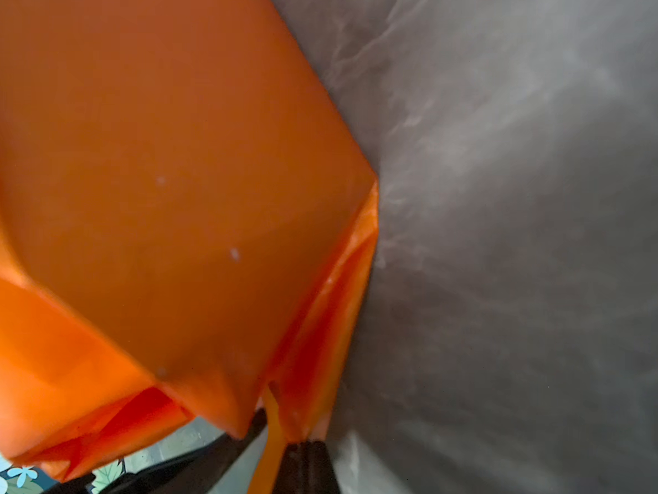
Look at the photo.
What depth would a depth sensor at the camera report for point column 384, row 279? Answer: 0.088 meters
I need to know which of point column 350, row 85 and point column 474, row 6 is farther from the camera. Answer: point column 350, row 85
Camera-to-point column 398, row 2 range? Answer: 0.073 meters
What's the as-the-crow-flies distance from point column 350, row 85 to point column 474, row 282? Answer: 0.048 meters
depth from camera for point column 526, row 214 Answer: 0.063 meters
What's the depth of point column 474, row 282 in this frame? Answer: 0.071 meters
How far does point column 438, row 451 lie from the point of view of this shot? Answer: 0.085 meters
